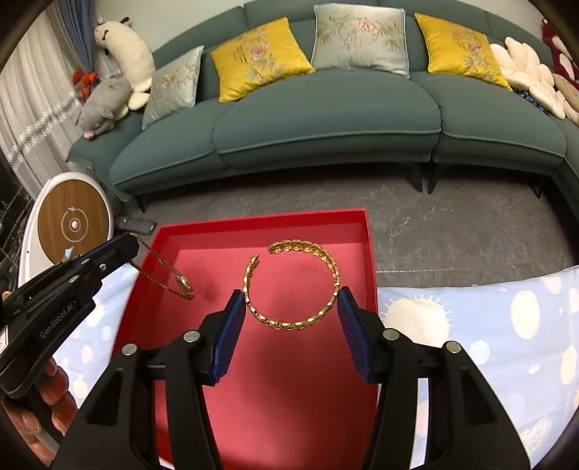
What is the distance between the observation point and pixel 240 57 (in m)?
0.74

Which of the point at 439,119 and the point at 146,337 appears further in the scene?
the point at 439,119

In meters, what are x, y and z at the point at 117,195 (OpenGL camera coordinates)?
(-0.980, 0.224, -0.969)

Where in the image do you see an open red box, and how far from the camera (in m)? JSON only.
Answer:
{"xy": [169, 231], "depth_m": 0.249}

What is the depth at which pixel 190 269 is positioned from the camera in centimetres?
25.6

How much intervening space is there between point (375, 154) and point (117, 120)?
131.0 centimetres

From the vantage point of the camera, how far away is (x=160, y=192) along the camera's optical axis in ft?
4.09

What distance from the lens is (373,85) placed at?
0.56 metres

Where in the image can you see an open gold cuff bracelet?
[293, 321]

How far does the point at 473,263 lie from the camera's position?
1.724 feet

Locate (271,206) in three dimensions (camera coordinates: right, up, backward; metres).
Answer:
(-0.073, 0.111, -0.893)

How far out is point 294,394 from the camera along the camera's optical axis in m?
0.15

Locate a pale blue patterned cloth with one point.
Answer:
(488, 325)

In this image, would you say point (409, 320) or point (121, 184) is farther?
point (121, 184)

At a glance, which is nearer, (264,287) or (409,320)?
(409,320)

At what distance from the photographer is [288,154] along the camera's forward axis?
64.0 centimetres

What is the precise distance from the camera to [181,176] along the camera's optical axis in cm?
79.0

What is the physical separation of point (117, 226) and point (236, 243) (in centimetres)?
123.1

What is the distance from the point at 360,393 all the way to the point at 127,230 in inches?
53.79

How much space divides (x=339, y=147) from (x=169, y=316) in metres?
0.58
